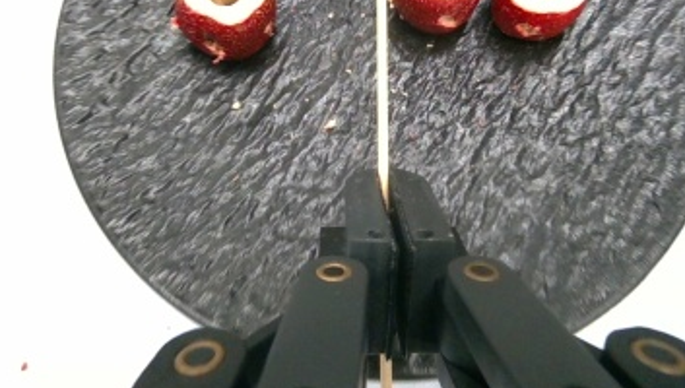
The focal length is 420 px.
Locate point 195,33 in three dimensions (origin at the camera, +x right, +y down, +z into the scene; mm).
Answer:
(-46, -50, 128)

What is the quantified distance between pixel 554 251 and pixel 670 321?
2.01 inches

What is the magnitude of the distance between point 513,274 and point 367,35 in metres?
0.10

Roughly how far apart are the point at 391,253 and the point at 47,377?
0.12 meters

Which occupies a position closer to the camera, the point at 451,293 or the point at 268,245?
the point at 451,293

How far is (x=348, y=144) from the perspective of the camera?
5.35 inches

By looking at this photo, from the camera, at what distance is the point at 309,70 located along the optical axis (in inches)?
5.61

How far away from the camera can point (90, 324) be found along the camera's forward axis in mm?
131

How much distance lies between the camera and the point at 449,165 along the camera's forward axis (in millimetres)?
135

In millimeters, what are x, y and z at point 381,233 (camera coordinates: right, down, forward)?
(7, 7, 80)

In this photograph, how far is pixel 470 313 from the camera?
0.204ft

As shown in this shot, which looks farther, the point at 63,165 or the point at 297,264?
the point at 63,165

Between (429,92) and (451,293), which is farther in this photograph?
(429,92)

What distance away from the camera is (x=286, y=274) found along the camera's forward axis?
0.392ft

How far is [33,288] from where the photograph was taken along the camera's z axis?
13.4cm

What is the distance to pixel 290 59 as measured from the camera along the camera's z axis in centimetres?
14.3

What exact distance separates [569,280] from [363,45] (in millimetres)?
98

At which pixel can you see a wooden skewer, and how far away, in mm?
(381, 72), 140 mm
